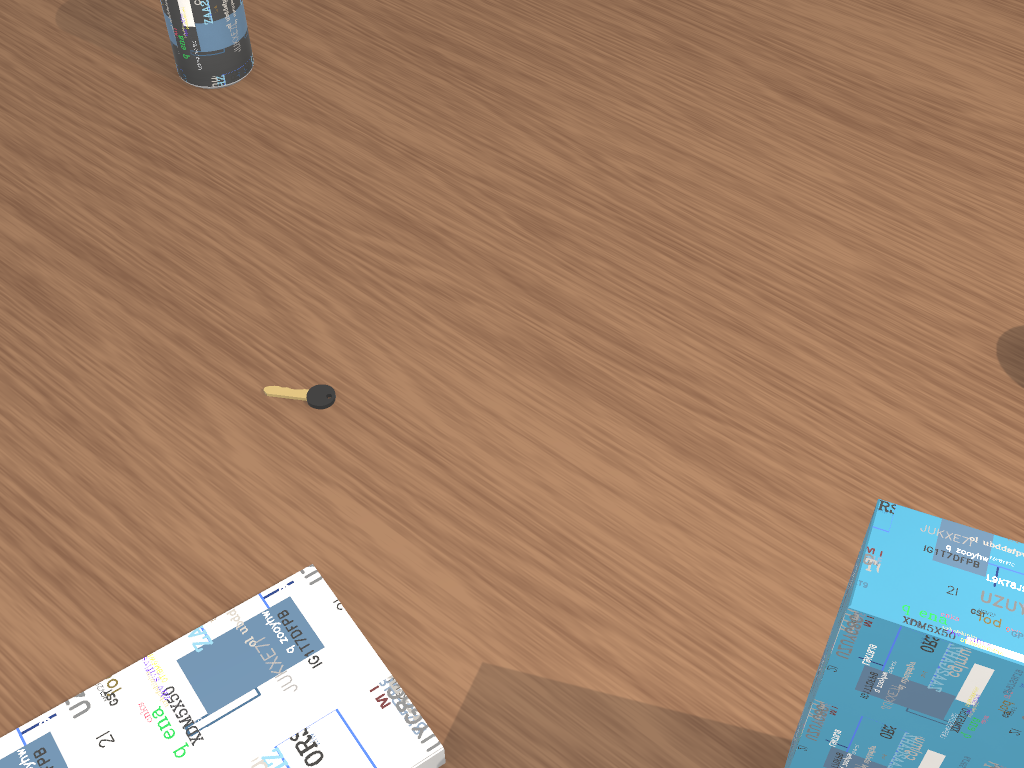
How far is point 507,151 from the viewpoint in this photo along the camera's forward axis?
1.023m

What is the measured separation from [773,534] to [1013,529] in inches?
5.82

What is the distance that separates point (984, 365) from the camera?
864 millimetres

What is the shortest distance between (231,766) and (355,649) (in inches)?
3.56

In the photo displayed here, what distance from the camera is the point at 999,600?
0.484 metres

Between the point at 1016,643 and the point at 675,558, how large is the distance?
0.993ft

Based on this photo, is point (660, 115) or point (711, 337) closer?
point (711, 337)

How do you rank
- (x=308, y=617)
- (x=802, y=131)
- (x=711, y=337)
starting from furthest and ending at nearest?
1. (x=802, y=131)
2. (x=711, y=337)
3. (x=308, y=617)

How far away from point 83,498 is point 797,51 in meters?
0.715

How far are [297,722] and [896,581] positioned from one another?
1.106 feet

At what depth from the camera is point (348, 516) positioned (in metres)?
0.783

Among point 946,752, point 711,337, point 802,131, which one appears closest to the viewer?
point 946,752

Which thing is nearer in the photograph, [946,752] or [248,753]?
[946,752]

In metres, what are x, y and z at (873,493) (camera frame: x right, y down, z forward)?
(0.228, 0.069, 0.792)

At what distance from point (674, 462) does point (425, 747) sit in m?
0.253

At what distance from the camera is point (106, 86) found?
108.6 centimetres

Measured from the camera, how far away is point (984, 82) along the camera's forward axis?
1082mm

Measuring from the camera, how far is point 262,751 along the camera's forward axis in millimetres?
661

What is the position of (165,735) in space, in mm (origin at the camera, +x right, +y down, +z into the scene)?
(-184, 186, 667)

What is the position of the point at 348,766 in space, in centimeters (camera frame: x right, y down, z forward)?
(-8.5, 19.9, 65.5)

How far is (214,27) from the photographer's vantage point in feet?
3.399

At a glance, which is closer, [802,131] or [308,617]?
[308,617]

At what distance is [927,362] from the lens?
34.09 inches
